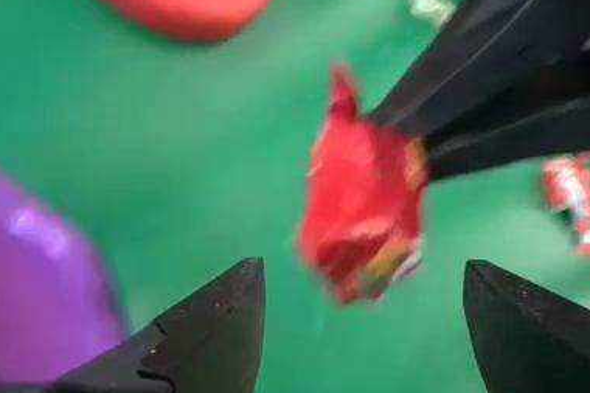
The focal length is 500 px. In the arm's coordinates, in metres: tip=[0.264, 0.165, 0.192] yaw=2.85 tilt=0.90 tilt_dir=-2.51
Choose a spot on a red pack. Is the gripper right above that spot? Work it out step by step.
Red pack: at (367, 179)
Where the gripper would land: (354, 282)
Offset right in the picture ≈ 0.000 m
Offset up in the picture ≈ 0.023 m
Picture right, in the arm's axes = (cos(yaw), sin(yaw)) = (cos(2.85), sin(2.85)) = (-0.958, 0.287)
Picture up, in the arm's axes = (-sin(yaw), cos(yaw)) = (-0.287, -0.958)
Move = offset right × picture right + offset up × picture up = 0.000 × (-0.958, 0.287) + 0.023 × (-0.287, -0.958) = (-0.007, -0.022) m
Target = tip + move = (0.264, 0.165) + (-0.007, -0.022) = (0.257, 0.143) m
Length of the move = √((-0.007)² + (-0.022)²) = 0.023 m
Lined up (within 0.02 m)? 0.023 ≥ 0.02, so no
